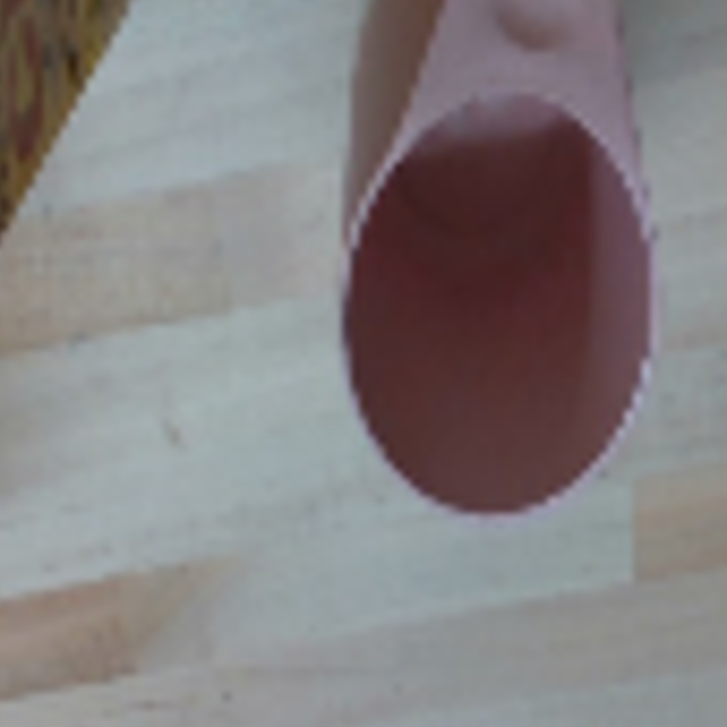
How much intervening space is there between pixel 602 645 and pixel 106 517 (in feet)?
0.65

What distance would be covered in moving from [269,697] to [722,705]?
7.30 inches

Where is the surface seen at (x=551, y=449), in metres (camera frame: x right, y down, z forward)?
(0.050, 0.017, 0.278)

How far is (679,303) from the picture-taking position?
0.37 m

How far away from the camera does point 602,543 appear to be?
40.4 cm

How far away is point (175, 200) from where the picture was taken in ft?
1.18

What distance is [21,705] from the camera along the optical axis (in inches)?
17.21

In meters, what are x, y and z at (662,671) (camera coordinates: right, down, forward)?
(0.121, 0.093, 0.424)

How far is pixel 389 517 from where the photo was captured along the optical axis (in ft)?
1.32

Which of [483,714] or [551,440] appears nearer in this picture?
[551,440]

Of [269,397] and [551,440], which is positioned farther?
[269,397]

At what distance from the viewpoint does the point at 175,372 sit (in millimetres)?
383

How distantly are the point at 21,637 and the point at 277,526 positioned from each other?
0.11 meters

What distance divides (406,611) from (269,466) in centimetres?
7.2

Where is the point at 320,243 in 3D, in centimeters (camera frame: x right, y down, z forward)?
(-1.5, -3.1, 36.3)

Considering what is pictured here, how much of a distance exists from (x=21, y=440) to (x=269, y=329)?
0.10 metres

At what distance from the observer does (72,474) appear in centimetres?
39.9

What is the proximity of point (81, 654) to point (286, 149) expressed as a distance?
0.594 ft

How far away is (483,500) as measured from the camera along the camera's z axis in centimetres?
27.0

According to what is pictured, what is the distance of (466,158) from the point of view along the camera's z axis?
0.35 meters

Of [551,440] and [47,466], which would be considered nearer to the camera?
[551,440]
